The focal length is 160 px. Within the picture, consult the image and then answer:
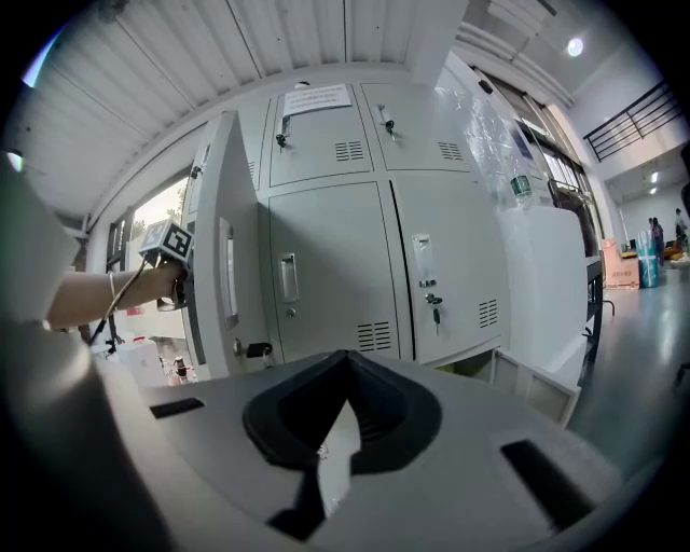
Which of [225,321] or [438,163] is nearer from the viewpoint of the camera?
[225,321]

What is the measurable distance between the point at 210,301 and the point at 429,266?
1.169 feet

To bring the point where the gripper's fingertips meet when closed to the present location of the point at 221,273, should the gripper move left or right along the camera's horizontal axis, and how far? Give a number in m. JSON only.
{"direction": "left", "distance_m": 0.107}

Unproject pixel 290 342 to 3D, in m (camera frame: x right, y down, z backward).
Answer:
(-0.126, 0.155, -0.338)

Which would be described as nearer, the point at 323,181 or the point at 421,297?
the point at 421,297

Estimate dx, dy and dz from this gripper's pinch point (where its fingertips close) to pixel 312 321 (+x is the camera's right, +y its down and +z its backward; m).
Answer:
(-0.068, 0.052, -0.233)

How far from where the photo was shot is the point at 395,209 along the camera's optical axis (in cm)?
34.7

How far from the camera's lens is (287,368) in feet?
0.256

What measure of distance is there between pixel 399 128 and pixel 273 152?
358 millimetres

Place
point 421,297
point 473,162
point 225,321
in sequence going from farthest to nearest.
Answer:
1. point 473,162
2. point 421,297
3. point 225,321

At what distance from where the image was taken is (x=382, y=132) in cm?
35.8

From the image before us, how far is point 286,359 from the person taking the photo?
0.337 metres

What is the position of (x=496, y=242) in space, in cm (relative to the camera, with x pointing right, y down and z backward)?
(39.0, -8.1, -33.2)

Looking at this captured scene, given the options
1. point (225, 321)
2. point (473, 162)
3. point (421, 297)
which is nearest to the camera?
point (225, 321)

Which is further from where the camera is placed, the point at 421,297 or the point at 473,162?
the point at 473,162

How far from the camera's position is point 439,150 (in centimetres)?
35.3

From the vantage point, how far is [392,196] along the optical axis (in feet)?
1.149

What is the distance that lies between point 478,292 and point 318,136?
22.47 inches

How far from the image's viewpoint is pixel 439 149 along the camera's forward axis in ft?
1.160

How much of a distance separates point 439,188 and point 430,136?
19.0 cm

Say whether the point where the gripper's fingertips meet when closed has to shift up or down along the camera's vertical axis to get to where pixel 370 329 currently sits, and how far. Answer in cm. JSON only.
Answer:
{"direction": "down", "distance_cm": 6.8}

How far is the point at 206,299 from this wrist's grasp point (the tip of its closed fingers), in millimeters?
114

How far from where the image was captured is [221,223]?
0.430 ft

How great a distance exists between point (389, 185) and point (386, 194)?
0.026 m

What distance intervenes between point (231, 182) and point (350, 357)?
0.721 ft

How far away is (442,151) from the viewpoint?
0.353 metres

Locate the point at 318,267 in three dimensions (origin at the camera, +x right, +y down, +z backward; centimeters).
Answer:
(-6.1, -1.1, -34.5)
